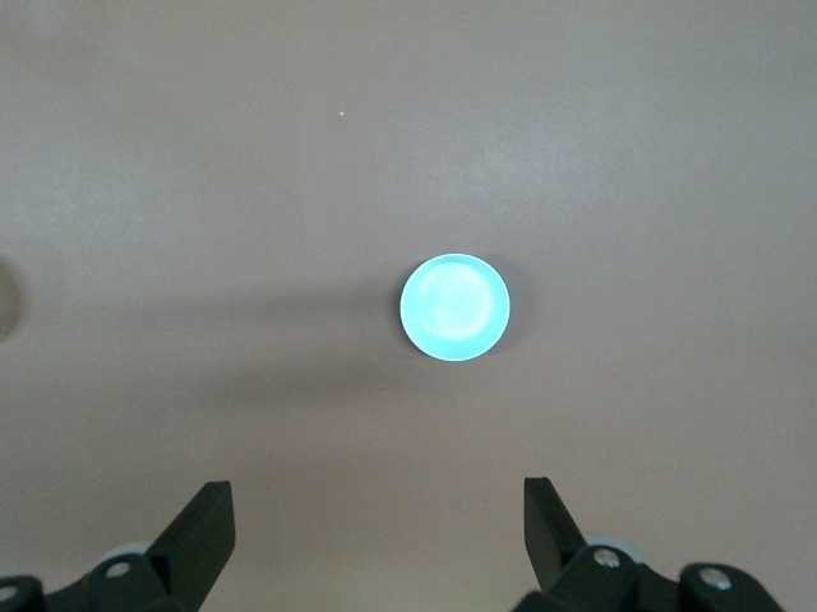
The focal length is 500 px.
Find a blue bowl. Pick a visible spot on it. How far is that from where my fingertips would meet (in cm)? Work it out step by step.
Where the fingertips would meet: pixel (379, 487), depth ≈ 16.4 cm
Blue bowl: pixel (455, 302), depth ≈ 58.5 cm
Forward = object depth - fingertip depth = 58.5 - 16.4 = 42.1 cm
Right of the fingertips ≈ 6.2 cm
Down from the fingertips ≈ -6.6 cm
Distance = √(forward² + right² + down²) = √(42.1² + 6.2² + (-6.6)²) = 43.1 cm
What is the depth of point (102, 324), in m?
0.61
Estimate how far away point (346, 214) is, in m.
0.57
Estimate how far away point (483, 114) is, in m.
0.55
